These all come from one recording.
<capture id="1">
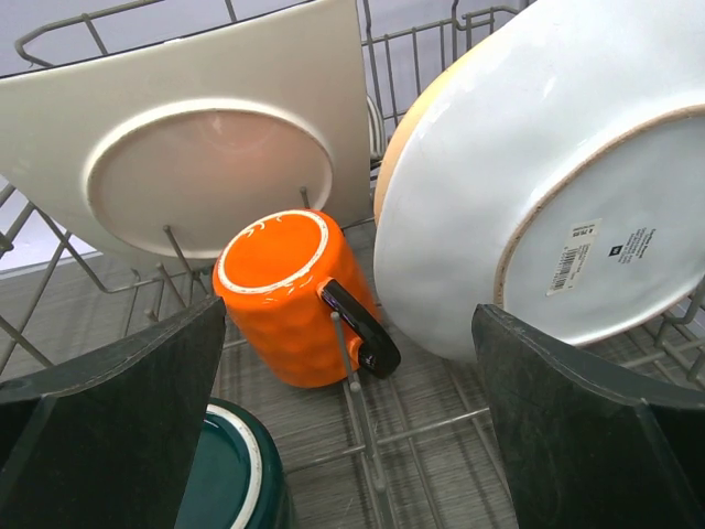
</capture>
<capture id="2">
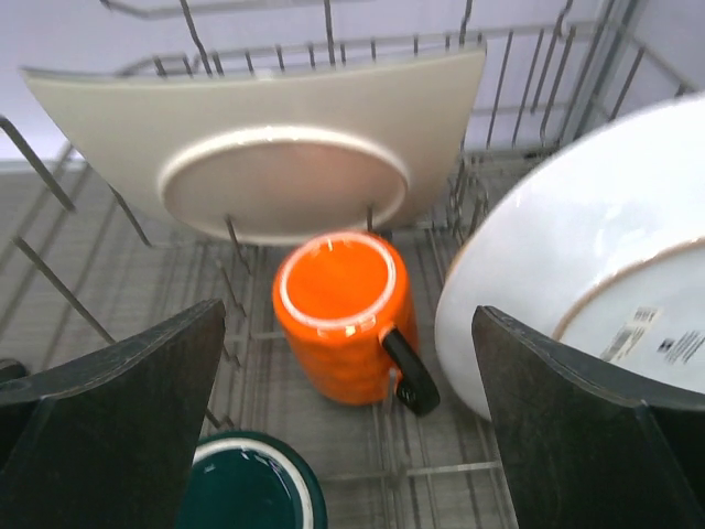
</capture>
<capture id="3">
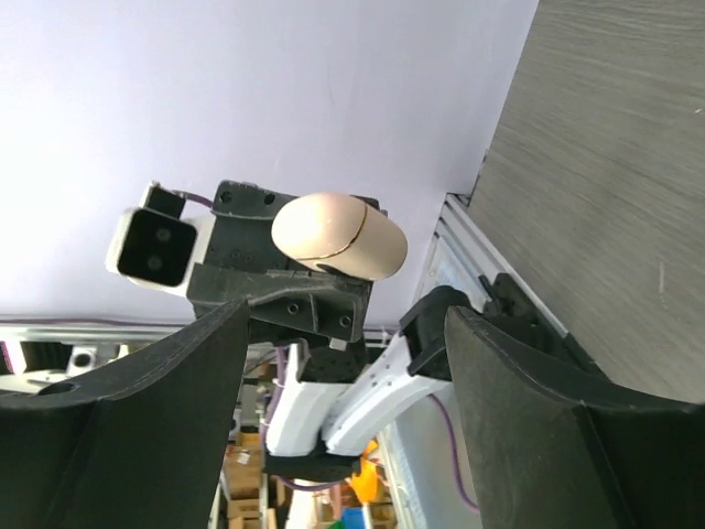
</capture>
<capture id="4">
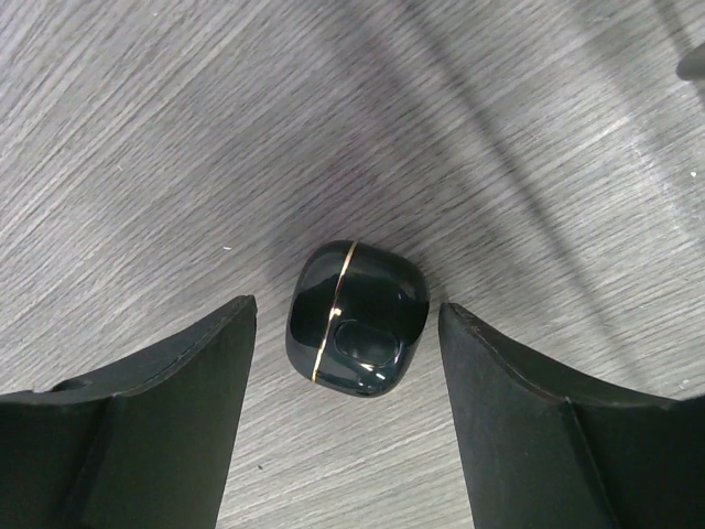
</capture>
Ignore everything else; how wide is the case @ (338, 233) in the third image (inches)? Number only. 1.1
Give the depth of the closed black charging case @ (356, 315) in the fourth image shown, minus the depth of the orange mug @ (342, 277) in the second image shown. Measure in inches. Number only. -4.9
